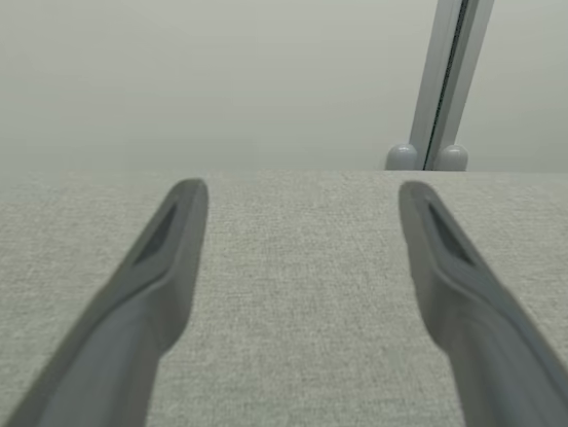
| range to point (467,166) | 658 millimetres |
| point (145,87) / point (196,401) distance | 457 millimetres |
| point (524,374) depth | 63 millimetres |
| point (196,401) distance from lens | 183 millimetres |
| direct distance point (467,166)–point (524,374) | 639 millimetres |
